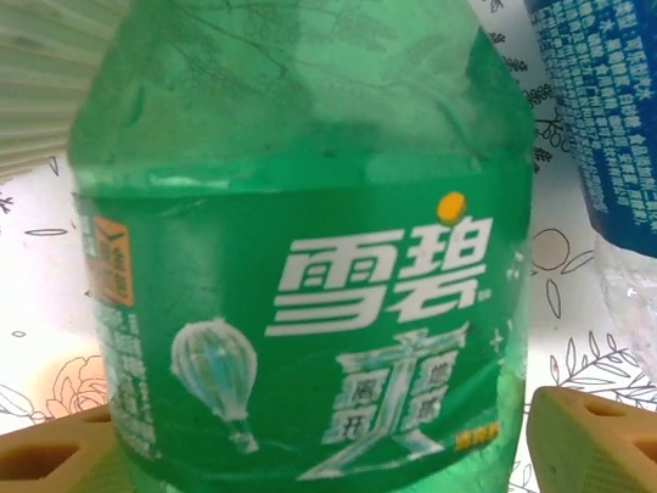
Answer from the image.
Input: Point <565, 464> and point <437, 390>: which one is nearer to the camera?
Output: Point <437, 390> is nearer.
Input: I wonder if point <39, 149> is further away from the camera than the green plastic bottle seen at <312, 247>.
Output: yes
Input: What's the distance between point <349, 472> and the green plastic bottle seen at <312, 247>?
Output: It comes to 3 centimetres.
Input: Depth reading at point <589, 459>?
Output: Around 7 centimetres.
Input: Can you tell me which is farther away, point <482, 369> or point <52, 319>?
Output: I'd go with point <52, 319>.
